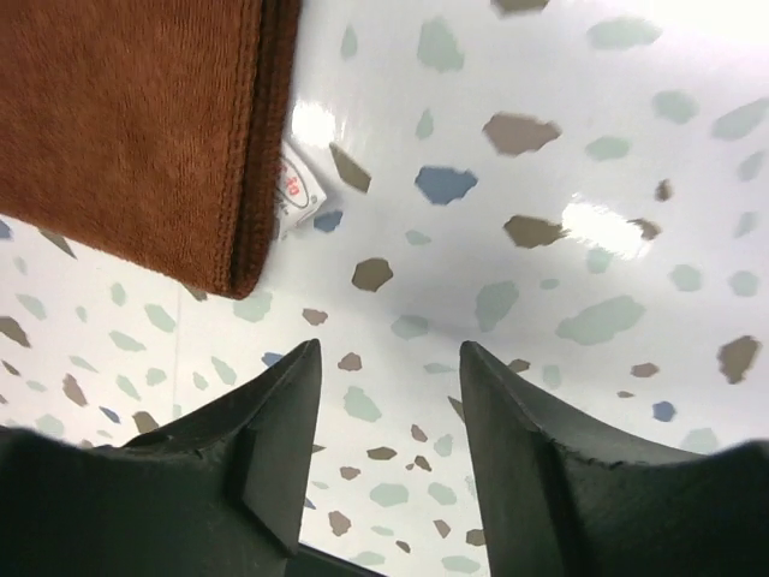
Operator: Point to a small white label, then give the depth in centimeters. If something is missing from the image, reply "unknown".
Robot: (297, 183), 16 centimetres
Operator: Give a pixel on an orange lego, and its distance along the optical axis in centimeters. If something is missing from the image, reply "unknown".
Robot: unknown
